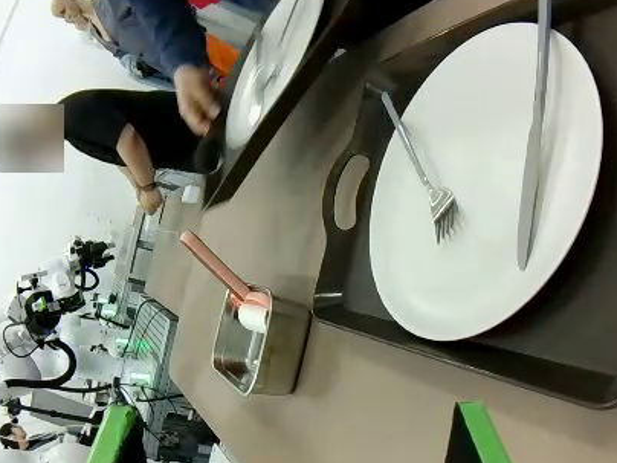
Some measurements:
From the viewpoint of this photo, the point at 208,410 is 88.1 centimeters away.
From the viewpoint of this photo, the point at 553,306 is 33.1 centimeters away.
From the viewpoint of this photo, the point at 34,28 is 424.4 centimeters away.
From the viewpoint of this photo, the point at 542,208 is 35.0 centimeters away.
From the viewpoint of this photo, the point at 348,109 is 70.4 centimeters away.
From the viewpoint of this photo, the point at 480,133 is 43.4 centimeters away.
